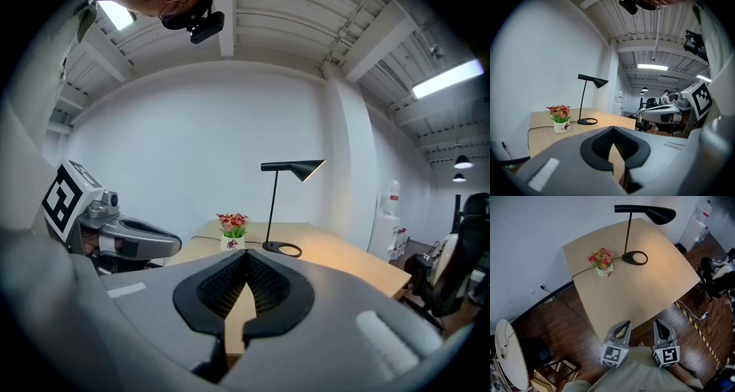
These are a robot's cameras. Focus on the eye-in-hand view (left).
Depth reading at the lamp at [291, 165] (centimetres)?
51.5 cm
how far away is the spot at pixel [275, 263] from the camera in this shot
Report lengths in centimetres.
7.2 cm
the depth at the spot at pixel [290, 198] (centimetres)?
108.3 cm
depth from camera for the spot at pixel [292, 210]
Report lengths in centimetres.
108.7 cm
